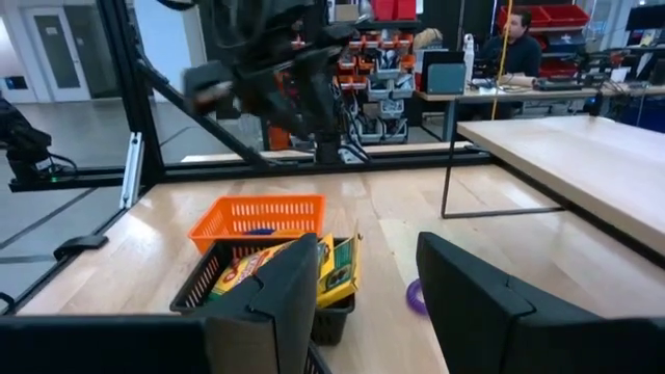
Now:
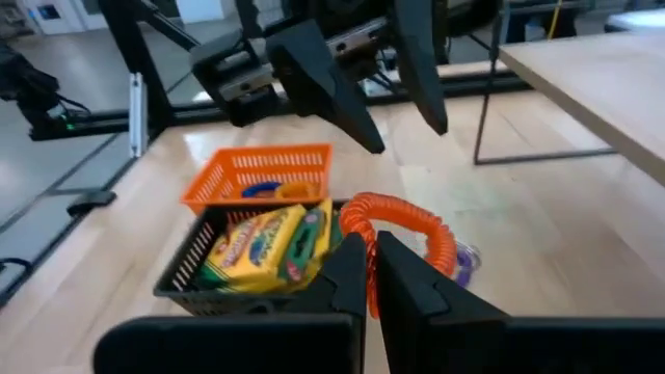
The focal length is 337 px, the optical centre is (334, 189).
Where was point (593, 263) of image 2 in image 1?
[546, 290]
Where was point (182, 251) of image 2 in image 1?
[195, 276]
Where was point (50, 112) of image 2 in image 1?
[38, 165]
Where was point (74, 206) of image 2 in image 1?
[63, 248]
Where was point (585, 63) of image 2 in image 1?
[520, 134]
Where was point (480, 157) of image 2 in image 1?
[446, 212]
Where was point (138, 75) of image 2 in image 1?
[138, 133]
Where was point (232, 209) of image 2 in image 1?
[238, 244]
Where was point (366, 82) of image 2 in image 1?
[343, 152]
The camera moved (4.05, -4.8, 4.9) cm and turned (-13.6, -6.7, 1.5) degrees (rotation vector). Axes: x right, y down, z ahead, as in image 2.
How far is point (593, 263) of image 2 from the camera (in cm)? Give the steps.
Match in image 1: (546, 290)
Lens distortion: small
Without the rotation = (546, 290) rotated by (13.6, 6.7, -1.5) degrees = (597, 206)
Parallax in y = 206 - 263 = -57 px
Pixels from centre = 206 - 189 = 17 px
Depth = (focal length · move down - pixels from centre · move ahead) / parallax = (337 · (-4.8) - 17 · 4.9) / (-57) = (-1617.6 - 83.3) / (-57) = -1700.9 / (-57) = 29.8 cm
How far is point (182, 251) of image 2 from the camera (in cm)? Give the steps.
Match in image 1: (195, 276)
Lens distortion: small
Without the rotation = (195, 276) rotated by (13.6, 6.7, -1.5) degrees = (244, 195)
Parallax in x = 244 - 182 = 62 px
Pixels from centre = 244 - 334 = -90 px
Depth = (focal length · move right - pixels from centre · move ahead) / parallax = (337 · 4.05 - (-90) · 4.9) / 62 = (1364.85 - (-441)) / 62 = 1805.85 / 62 = 29.1 cm
